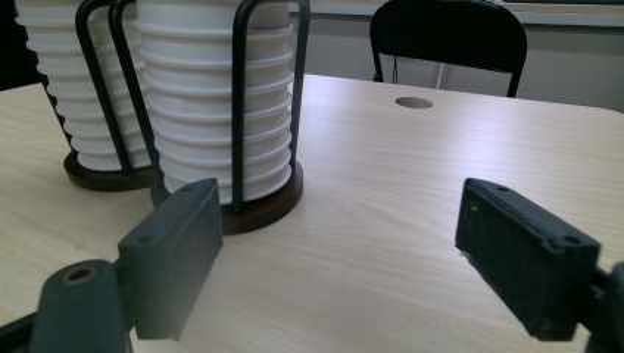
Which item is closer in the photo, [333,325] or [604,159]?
[333,325]

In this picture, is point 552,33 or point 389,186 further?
point 552,33

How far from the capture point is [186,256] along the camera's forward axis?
0.07 metres

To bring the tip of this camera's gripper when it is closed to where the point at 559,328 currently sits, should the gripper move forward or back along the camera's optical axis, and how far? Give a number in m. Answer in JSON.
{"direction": "back", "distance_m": 0.044}

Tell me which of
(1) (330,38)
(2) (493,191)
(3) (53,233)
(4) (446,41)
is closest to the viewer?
(2) (493,191)

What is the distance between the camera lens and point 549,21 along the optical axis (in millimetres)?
1203

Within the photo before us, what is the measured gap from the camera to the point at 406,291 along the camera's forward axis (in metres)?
0.16

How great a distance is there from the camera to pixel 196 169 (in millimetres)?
185

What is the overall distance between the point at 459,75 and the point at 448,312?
1.51m

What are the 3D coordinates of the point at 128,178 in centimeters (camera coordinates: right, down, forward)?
(-13.4, 0.1, 23.5)

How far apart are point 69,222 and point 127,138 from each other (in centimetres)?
6.6

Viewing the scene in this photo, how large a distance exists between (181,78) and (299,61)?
0.254 ft

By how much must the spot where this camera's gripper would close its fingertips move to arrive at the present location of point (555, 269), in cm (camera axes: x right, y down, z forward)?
(4.1, 1.1, -4.8)

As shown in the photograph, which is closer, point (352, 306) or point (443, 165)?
point (352, 306)

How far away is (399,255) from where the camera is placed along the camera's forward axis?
185mm

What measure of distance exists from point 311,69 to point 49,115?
1.43m

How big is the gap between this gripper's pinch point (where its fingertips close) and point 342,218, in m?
0.10

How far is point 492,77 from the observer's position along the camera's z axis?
4.518 ft

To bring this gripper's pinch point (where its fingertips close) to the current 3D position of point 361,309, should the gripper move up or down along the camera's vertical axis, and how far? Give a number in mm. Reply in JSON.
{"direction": "down", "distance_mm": 55}

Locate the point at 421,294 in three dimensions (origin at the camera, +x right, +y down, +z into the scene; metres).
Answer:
(0.056, 0.060, 0.161)

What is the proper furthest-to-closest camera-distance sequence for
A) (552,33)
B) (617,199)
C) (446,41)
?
(552,33) > (446,41) > (617,199)

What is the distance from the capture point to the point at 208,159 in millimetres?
180

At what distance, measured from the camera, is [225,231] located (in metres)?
0.19

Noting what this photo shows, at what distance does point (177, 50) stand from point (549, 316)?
17.1cm

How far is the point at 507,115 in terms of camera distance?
39.8cm

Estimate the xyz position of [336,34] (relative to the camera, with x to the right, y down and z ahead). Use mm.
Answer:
(123, -689, 1536)

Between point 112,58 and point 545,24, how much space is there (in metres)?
1.54
